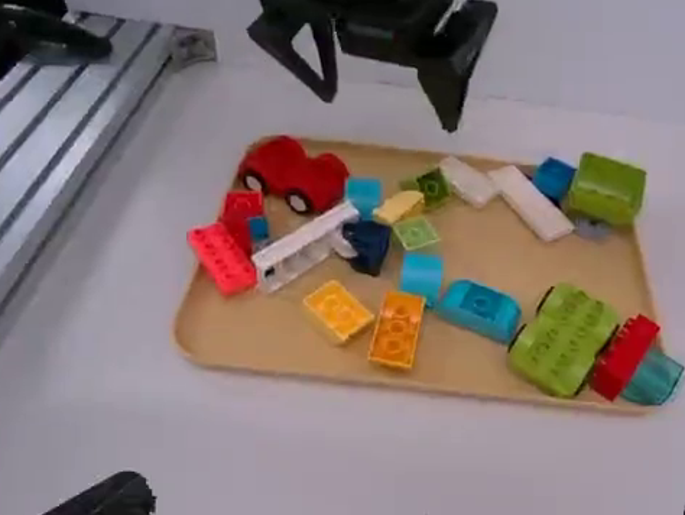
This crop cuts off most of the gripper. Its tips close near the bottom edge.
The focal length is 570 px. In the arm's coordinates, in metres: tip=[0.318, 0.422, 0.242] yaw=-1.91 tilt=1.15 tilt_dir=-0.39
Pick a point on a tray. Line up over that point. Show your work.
Tray: at (460, 378)
Where the gripper would land: below the picture
Offset right in the picture ≈ 0.058 m
Offset up in the picture ≈ 0.193 m
Picture right, in the arm's axes = (cos(yaw), sin(yaw)) = (cos(-1.91), sin(-1.91)) = (-0.333, -0.943)
Picture up, in the arm's axes = (-sin(yaw), cos(yaw)) = (0.943, -0.333)
Move = offset right × picture right + offset up × picture up = 0.058 × (-0.333, -0.943) + 0.193 × (0.943, -0.333) = (0.163, -0.119) m
Goal = tip + move = (0.318, 0.422) + (0.163, -0.119) = (0.481, 0.303) m
Distance to move = √(0.163² + (-0.119)²) = 0.202 m
Lined up before moving (within 0.02 m)? 0.202 ≥ 0.02, so no
